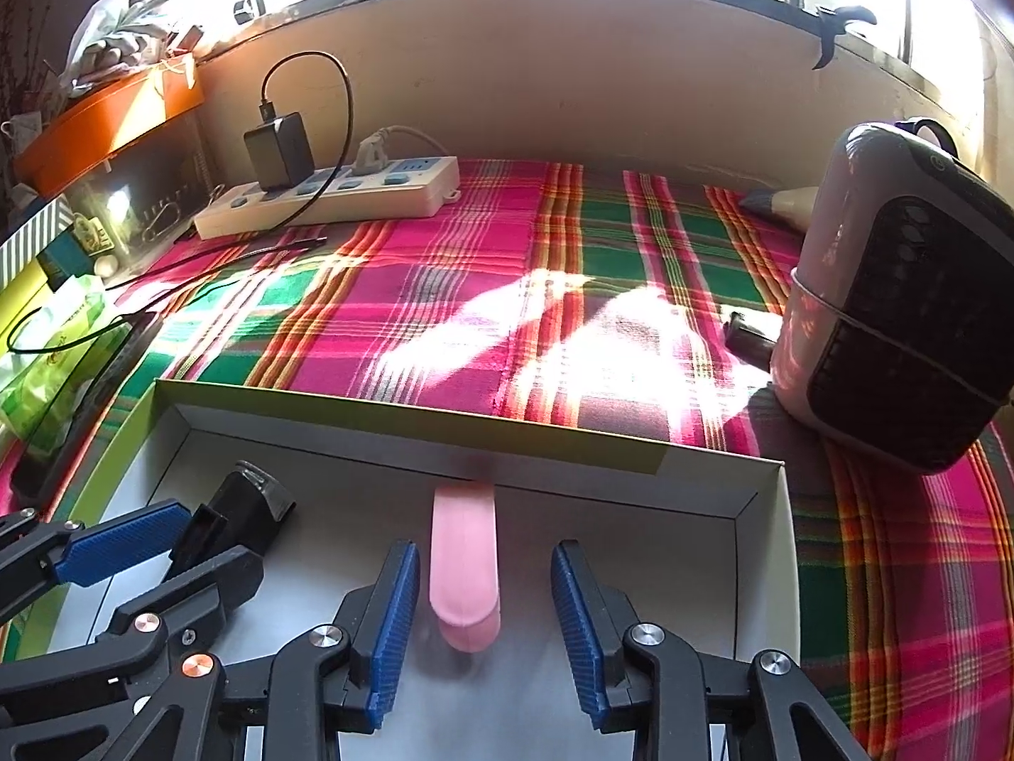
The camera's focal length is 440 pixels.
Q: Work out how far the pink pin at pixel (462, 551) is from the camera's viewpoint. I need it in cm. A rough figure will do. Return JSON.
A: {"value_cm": 11}
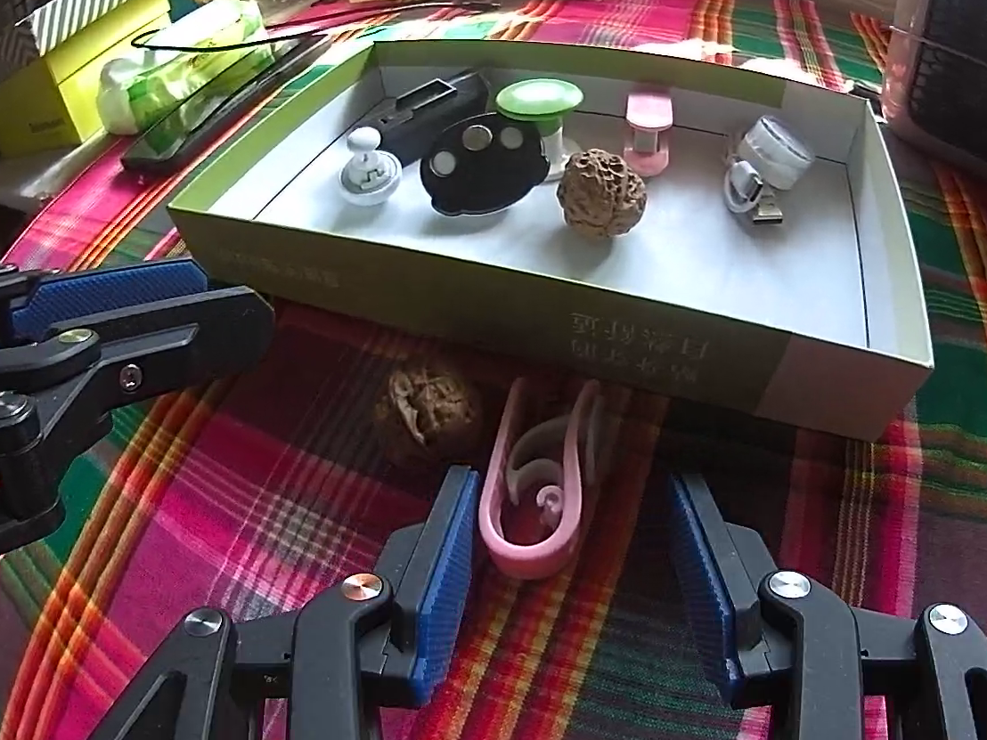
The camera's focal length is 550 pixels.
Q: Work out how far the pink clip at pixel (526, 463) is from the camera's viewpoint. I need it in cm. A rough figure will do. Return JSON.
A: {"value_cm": 13}
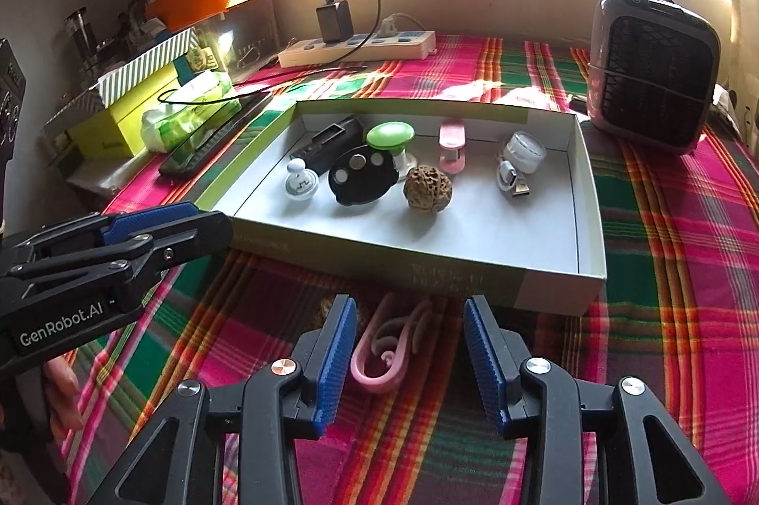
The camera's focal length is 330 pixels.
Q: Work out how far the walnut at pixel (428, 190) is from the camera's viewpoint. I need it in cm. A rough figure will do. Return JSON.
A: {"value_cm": 19}
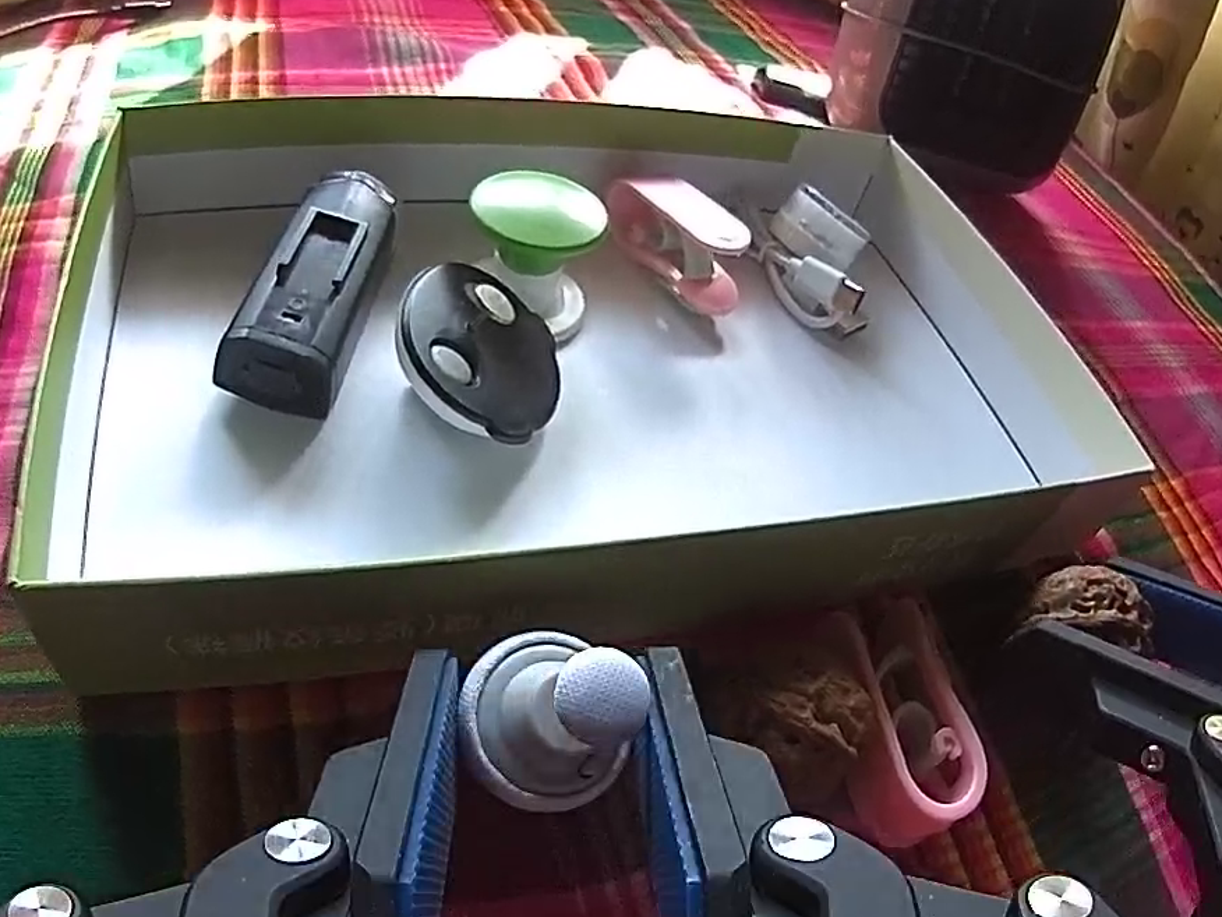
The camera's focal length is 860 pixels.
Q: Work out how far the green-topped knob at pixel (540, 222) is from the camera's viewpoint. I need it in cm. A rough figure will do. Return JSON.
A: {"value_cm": 19}
